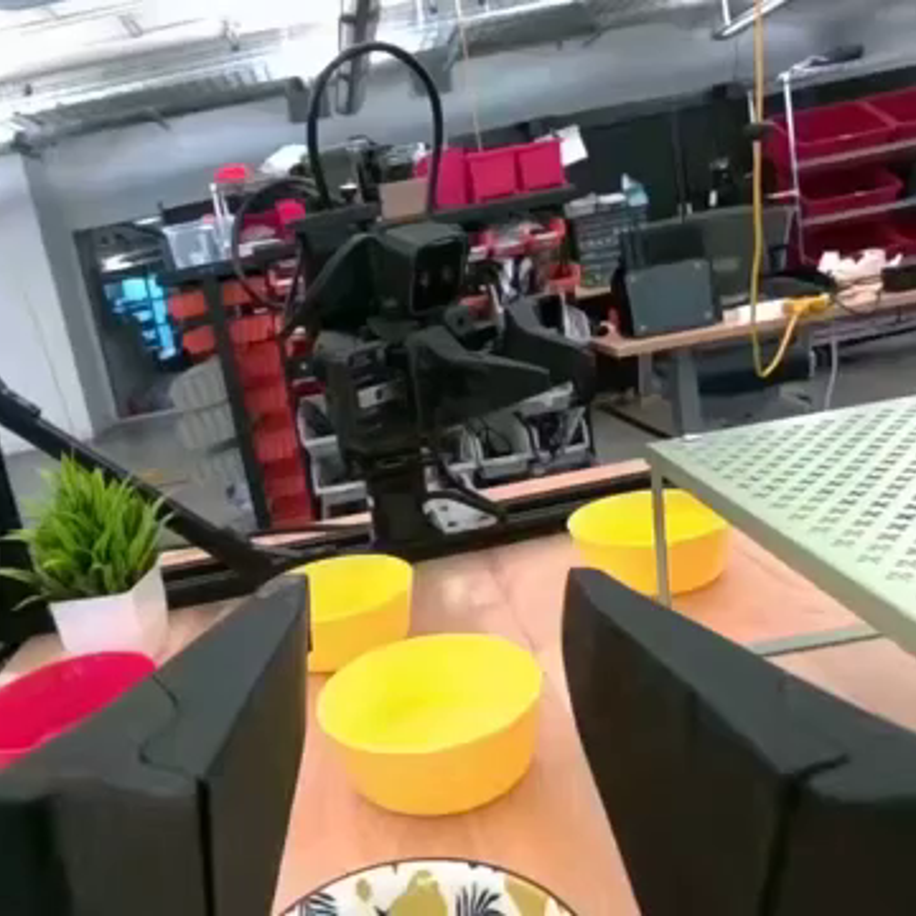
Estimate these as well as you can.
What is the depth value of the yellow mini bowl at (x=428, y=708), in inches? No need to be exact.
18 inches
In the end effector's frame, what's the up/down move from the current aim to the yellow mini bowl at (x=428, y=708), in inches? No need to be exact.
down: 9 inches
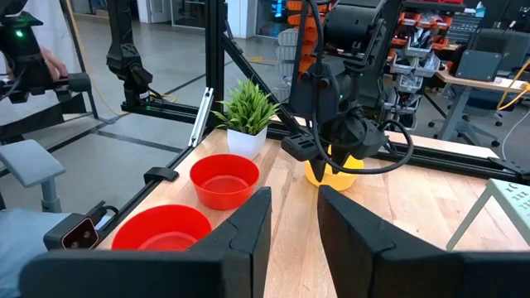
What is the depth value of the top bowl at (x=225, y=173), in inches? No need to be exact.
20 inches
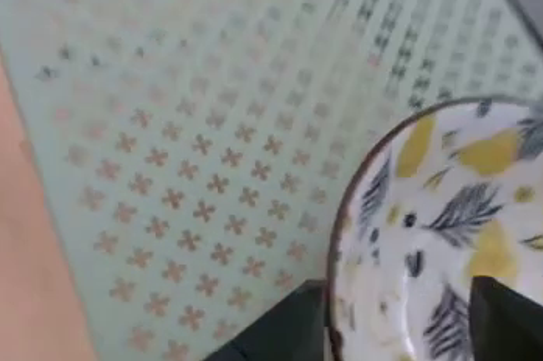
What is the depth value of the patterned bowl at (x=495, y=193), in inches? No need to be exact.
6 inches
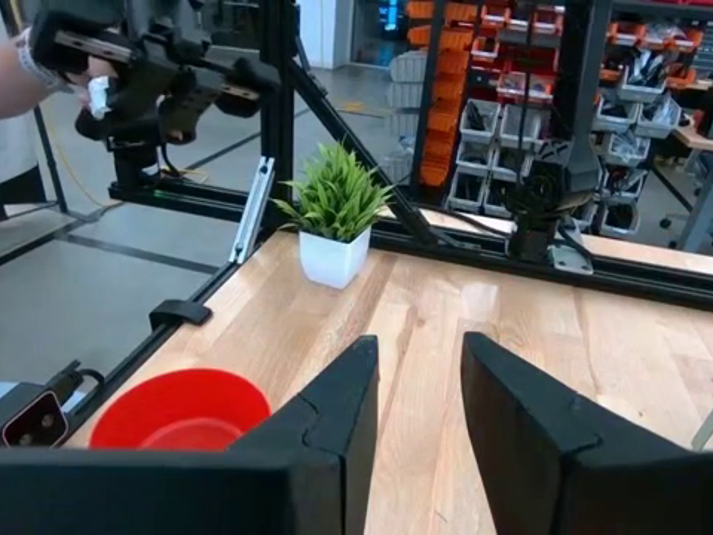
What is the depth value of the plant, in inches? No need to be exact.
20 inches
